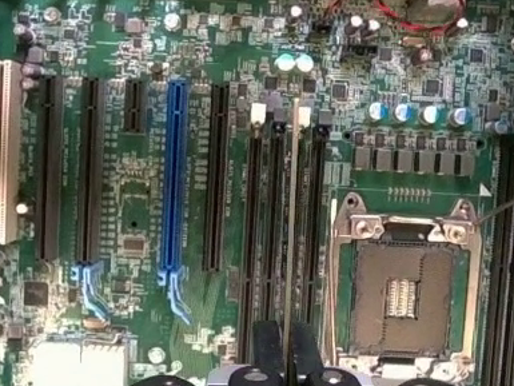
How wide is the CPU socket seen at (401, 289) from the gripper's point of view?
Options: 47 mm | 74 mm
47 mm
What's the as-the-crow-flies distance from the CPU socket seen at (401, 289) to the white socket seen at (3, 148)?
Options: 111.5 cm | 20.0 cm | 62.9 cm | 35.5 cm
20.0 cm
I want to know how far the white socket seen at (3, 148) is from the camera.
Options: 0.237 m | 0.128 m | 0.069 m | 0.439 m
0.237 m
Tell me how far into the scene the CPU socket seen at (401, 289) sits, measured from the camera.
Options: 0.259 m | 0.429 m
0.259 m
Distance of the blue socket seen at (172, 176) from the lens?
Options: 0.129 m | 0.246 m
0.246 m
